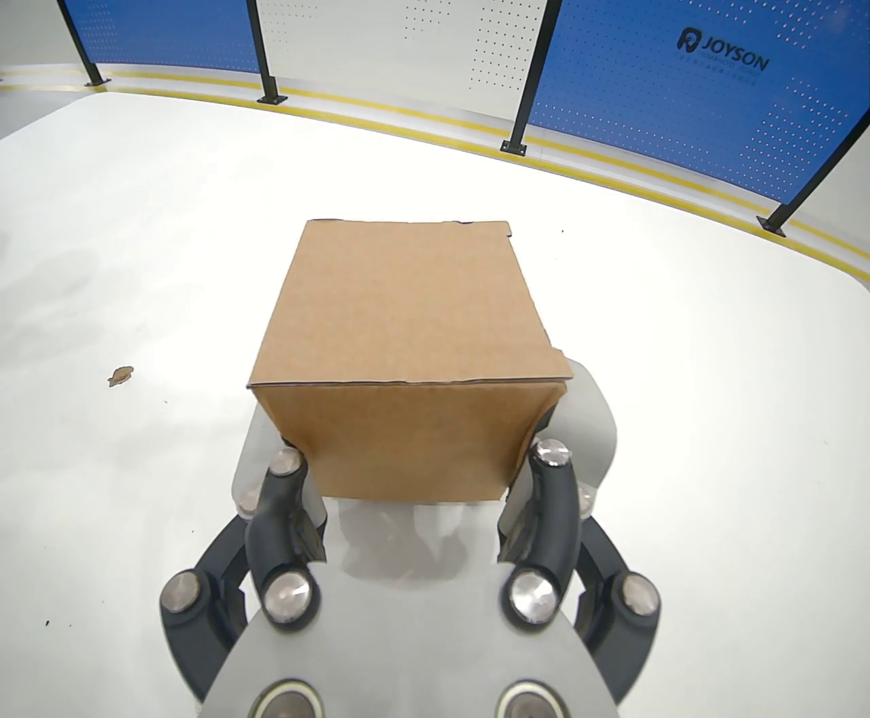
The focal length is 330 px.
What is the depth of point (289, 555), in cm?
6.6
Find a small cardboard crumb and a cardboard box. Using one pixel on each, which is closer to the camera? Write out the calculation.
Small cardboard crumb: pixel (122, 372), depth ≈ 18.2 cm
Cardboard box: pixel (409, 365), depth ≈ 8.2 cm
Compare the depths: 8.2 < 18.2
Closer to the camera: cardboard box
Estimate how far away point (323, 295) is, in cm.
9.9
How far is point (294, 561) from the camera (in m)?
0.07
